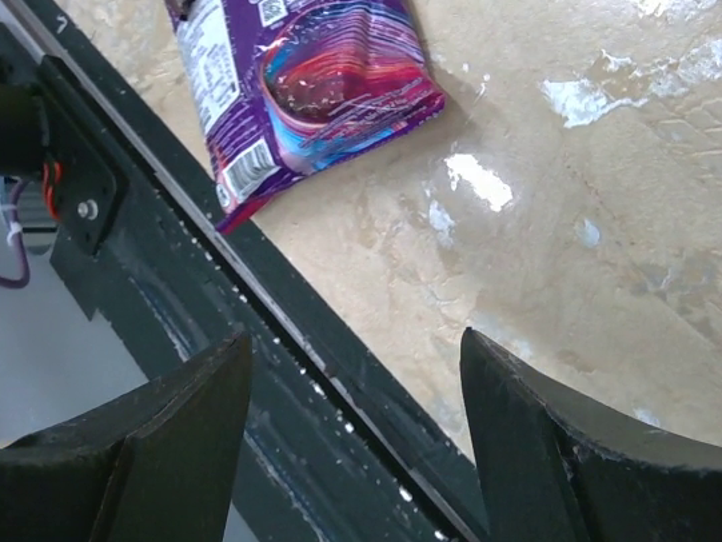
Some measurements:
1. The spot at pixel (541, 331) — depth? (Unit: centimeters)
around 20.7 centimetres
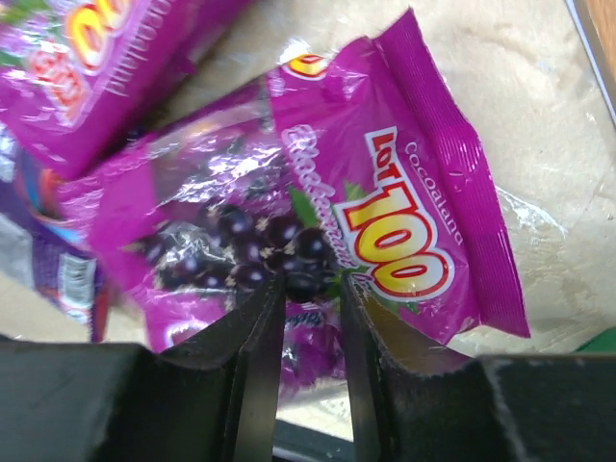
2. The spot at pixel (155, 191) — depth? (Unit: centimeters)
around 13.7 centimetres
